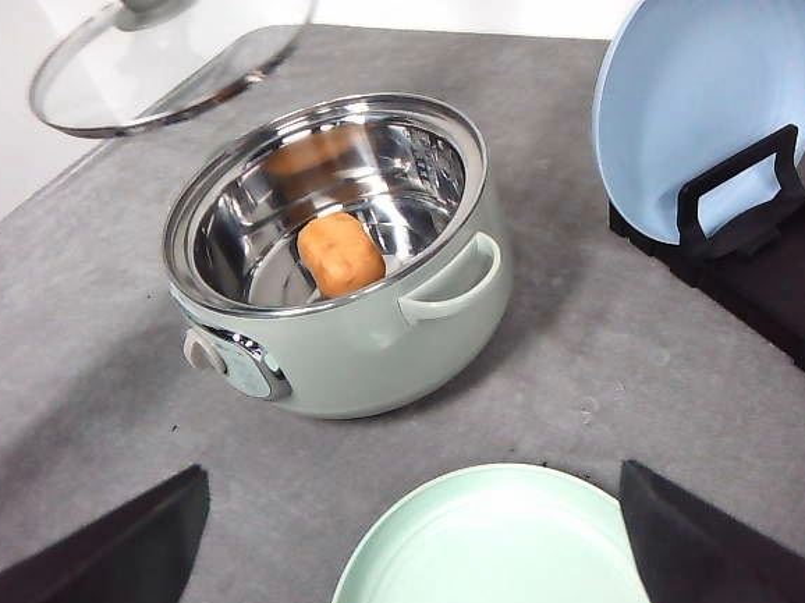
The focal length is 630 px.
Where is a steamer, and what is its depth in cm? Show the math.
Pixel: (362, 348)
Edge pixels: (171, 296), (501, 225)
Apparent span = sqrt((501 - 171)**2 + (296 - 225)**2) = 338 px
True span ~ 23.0 cm
Distance = focal length * true span / apparent span = 630 * 23.0 / 338 = 42.9 cm
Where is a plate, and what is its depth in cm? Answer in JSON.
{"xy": [499, 586], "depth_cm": 36.9}
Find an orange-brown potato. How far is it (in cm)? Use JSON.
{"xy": [339, 254], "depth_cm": 45.9}
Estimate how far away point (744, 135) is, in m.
0.487
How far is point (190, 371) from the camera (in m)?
0.556
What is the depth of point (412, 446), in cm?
45.3
